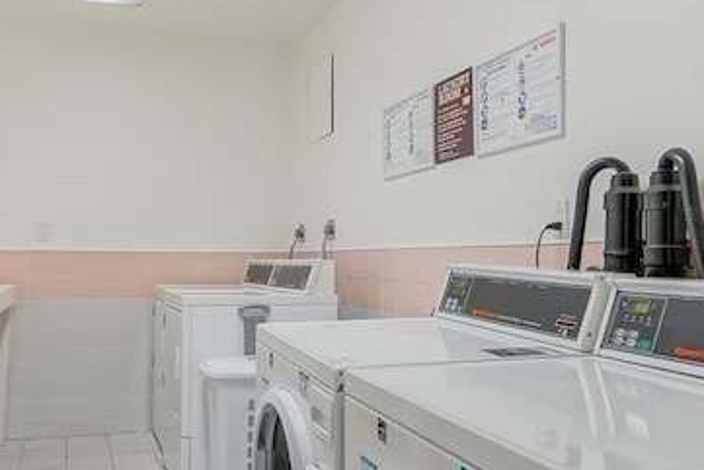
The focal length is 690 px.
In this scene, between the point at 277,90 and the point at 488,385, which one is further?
the point at 277,90

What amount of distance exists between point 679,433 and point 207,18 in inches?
151

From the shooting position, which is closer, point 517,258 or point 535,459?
point 535,459

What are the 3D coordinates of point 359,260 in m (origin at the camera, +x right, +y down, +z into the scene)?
(0.04, 0.13, 3.50)

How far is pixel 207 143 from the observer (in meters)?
4.50

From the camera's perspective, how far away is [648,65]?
1816 millimetres

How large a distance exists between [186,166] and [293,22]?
1.13 m

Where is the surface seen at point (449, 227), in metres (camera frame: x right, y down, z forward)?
(0.38, -0.03, 2.70)

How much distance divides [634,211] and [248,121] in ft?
10.7

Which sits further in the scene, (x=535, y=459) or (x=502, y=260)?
(x=502, y=260)

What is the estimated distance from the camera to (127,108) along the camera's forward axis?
4334mm

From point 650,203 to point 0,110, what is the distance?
378cm

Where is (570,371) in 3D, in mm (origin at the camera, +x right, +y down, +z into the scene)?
(412, 260, 1316)

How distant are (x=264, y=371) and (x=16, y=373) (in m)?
2.83

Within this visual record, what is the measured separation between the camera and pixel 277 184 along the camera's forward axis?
465 cm

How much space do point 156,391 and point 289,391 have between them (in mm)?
2536

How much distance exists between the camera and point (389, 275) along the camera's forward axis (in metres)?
3.18

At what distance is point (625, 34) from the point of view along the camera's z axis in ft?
6.21

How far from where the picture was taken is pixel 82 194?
422cm

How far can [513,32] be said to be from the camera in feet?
7.67

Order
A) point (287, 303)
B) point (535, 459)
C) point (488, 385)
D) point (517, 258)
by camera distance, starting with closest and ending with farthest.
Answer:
point (535, 459), point (488, 385), point (517, 258), point (287, 303)

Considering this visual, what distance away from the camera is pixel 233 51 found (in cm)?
456

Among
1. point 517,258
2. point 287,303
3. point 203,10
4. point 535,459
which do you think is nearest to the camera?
point 535,459
